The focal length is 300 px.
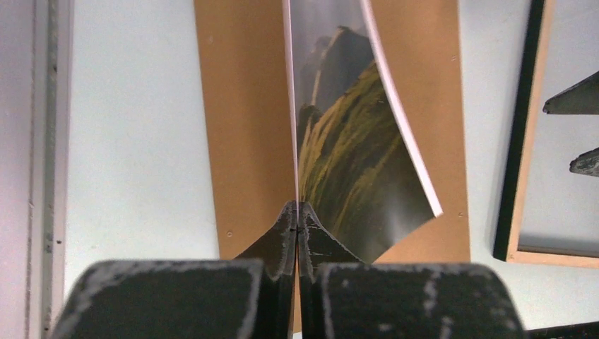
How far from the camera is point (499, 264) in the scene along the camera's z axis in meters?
0.405

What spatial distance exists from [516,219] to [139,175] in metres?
0.441

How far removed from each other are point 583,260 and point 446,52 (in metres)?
0.355

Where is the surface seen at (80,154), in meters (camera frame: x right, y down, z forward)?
(-0.196, -0.014, 0.268)

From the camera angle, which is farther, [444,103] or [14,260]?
[444,103]

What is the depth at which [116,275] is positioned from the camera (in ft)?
0.109

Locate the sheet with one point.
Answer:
(346, 141)

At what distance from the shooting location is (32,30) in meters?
0.252

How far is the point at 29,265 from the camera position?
25.9cm

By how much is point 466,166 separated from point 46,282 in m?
0.460

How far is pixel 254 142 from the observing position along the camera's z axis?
0.306 m

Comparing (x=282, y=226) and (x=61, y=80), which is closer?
(x=282, y=226)

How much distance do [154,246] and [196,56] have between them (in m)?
0.184

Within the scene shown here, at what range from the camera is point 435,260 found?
37.2cm

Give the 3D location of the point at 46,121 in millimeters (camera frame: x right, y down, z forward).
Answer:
(-220, -42, 259)

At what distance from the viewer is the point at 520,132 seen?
38.9 cm

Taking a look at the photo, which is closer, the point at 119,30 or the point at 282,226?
the point at 282,226

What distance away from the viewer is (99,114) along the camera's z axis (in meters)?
0.271
